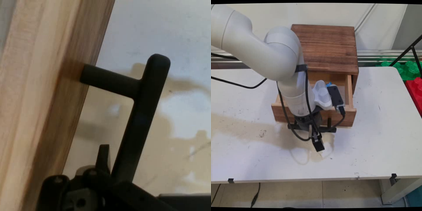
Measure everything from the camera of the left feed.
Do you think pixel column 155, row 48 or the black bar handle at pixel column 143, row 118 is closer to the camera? black bar handle at pixel column 143, row 118
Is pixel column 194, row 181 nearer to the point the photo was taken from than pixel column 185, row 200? no
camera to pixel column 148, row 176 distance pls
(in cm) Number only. 24.9
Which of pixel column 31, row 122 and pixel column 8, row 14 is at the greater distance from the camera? pixel column 8, row 14
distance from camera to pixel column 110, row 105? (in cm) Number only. 24.9
